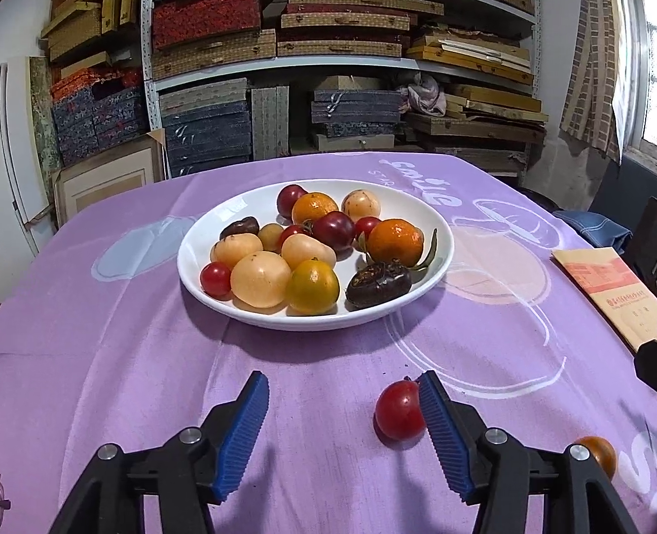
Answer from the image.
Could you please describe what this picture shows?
A gripper with two fingers reaches over a table with a purple cloth, where a white dish holds assorted fruit, a few more round fruits lie nearby, and shelves of stacked boxes stand behind.
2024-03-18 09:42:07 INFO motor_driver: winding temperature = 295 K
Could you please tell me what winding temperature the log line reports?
295 K
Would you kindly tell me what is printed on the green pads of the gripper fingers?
The gripper pads are actually blue, and they show ridges rather than any visible print.
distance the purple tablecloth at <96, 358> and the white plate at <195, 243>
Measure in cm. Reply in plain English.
The distance from the purple tablecloth at <96, 358> to the white plate at <195, 243> is 14.7 cm.
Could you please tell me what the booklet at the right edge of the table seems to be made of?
Paper, it seems.
